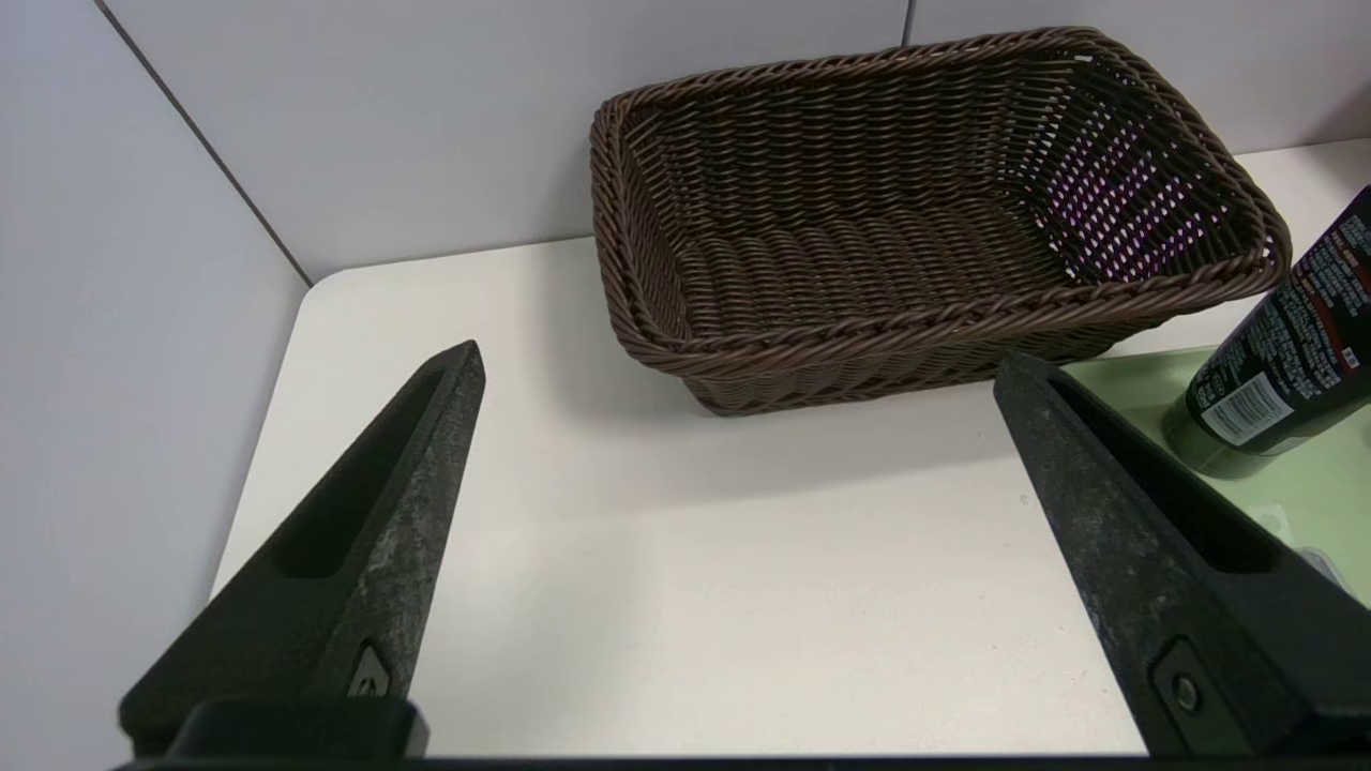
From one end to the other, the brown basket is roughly 0.300 m.
